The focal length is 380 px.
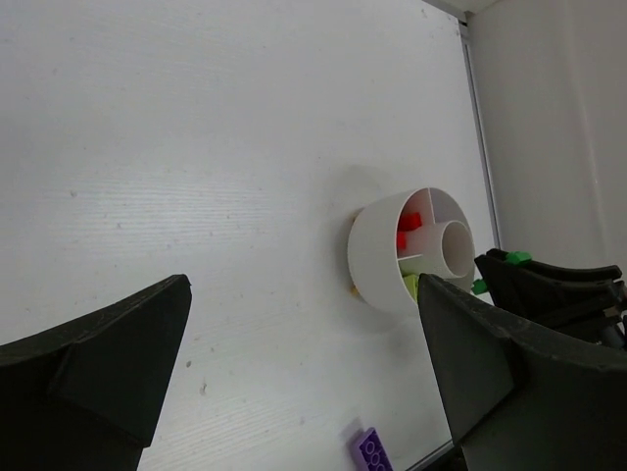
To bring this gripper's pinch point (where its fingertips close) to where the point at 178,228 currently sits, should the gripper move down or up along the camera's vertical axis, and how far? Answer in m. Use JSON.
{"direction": "up", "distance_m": 0.028}

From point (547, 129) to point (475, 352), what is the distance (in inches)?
28.74

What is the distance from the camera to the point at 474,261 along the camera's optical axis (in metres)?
0.413

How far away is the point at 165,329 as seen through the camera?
5.03 inches

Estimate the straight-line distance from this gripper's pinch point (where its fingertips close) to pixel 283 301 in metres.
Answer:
0.267

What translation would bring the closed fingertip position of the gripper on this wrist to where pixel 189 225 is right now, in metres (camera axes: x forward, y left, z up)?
(0.210, 0.113, 0.031)

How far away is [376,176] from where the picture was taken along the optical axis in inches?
20.54

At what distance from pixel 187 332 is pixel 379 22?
511 mm

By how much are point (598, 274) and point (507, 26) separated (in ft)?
1.871

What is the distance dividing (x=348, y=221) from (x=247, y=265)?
0.494 ft

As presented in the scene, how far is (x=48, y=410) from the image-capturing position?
0.073 meters

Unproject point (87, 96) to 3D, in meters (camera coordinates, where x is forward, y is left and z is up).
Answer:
(0.320, 0.193, 0.122)

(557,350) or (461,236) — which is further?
(461,236)

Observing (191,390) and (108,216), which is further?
(191,390)

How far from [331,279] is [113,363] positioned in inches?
14.35

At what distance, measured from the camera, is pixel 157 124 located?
35.2 centimetres

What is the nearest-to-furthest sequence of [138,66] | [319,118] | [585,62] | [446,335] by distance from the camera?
[446,335] < [138,66] < [319,118] < [585,62]

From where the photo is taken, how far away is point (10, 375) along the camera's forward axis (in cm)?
6.4

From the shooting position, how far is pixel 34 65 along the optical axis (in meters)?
0.300

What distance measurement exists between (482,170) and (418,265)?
0.370 meters

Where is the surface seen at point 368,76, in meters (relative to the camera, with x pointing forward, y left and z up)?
(0.539, -0.074, 0.233)

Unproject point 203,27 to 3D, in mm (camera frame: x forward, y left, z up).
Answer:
(392, 117, 220)

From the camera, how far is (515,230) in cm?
73.7

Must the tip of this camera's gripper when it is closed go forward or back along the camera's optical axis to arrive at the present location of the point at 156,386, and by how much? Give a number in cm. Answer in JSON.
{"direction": "back", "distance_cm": 2.9}

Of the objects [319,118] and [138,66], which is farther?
[319,118]

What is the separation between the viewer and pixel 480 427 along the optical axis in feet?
0.310

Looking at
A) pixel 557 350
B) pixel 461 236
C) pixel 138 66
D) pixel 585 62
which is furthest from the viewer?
pixel 585 62
